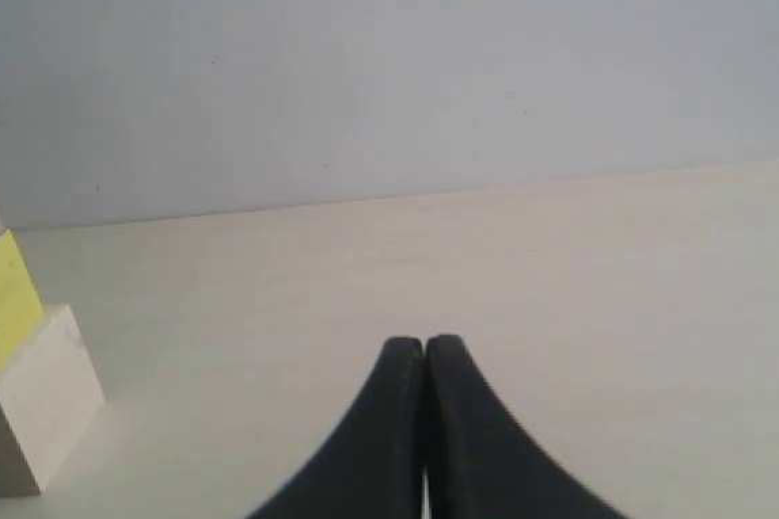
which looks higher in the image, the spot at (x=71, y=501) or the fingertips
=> The fingertips.
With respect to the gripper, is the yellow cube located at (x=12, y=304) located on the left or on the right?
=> Left.
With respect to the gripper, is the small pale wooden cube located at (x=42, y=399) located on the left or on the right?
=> Left.
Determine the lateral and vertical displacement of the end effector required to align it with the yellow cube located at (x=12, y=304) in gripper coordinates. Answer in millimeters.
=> Left by 232 millimeters; down by 118 millimeters.
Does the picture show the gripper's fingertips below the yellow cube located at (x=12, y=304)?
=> Yes.
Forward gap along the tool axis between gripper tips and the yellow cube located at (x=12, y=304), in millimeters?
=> 247 millimeters.
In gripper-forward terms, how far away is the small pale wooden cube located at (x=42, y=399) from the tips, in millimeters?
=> 233 millimeters.
